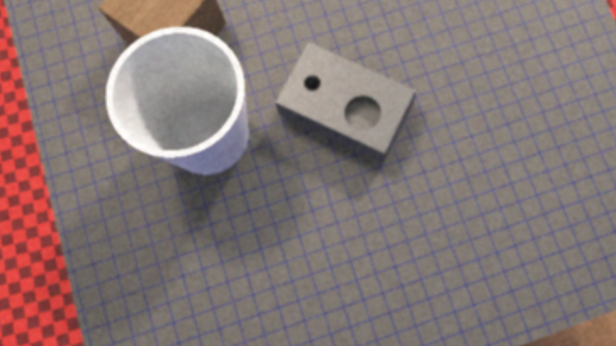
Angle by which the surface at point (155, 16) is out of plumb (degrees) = 90
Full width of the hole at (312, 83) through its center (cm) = 1.1
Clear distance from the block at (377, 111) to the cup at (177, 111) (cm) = 1.9
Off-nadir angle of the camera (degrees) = 14
